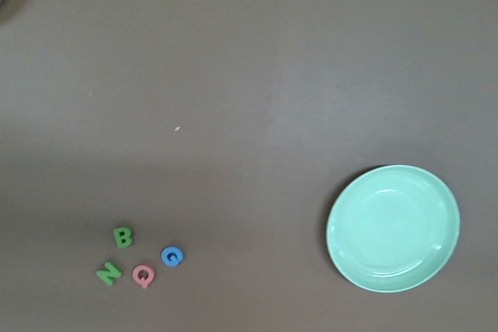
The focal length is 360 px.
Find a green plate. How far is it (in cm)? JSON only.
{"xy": [393, 225], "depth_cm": 55.0}
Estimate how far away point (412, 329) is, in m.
0.59
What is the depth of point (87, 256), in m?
0.57
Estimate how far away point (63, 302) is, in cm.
58.4
